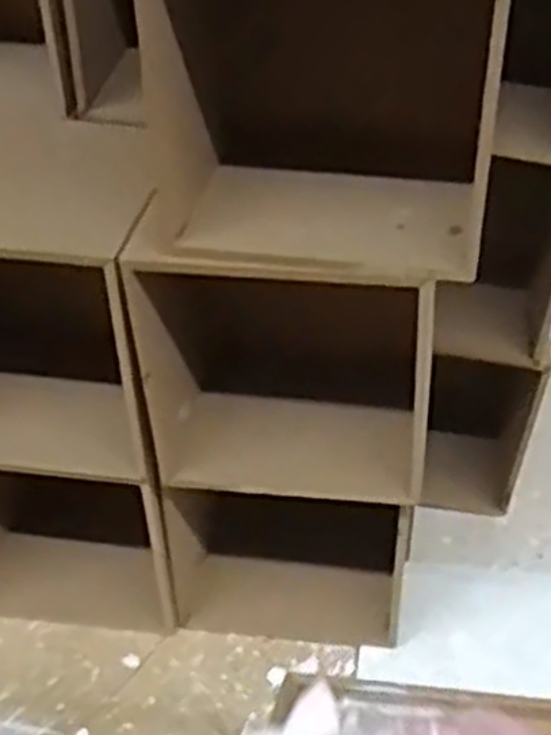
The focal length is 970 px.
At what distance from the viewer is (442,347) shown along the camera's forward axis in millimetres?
487

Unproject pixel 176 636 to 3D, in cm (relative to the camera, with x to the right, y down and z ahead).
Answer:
(-5.0, 13.8, 49.3)

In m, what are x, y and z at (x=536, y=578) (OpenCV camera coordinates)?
(0.144, 0.116, 0.522)

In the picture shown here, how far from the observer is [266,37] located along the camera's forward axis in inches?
14.52

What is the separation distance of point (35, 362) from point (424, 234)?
0.241 metres

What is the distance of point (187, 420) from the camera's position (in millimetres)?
441

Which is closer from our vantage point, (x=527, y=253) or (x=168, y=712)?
(x=168, y=712)

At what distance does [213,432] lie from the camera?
441 millimetres

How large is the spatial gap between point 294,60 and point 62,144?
118 mm

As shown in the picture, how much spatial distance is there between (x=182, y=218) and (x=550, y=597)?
0.292m

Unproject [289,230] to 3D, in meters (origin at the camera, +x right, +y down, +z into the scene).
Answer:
(0.005, -0.050, 0.364)

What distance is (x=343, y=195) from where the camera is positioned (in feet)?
1.249

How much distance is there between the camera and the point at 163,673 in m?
0.477

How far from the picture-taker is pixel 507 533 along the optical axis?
0.551 metres

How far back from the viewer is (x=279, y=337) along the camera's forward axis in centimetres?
45.7

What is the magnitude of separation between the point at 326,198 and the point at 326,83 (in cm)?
5.5

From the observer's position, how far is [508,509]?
559 millimetres

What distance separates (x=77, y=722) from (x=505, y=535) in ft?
0.836

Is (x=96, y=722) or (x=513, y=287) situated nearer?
(x=96, y=722)

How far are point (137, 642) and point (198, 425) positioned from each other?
0.129 meters

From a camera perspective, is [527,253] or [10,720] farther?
[527,253]
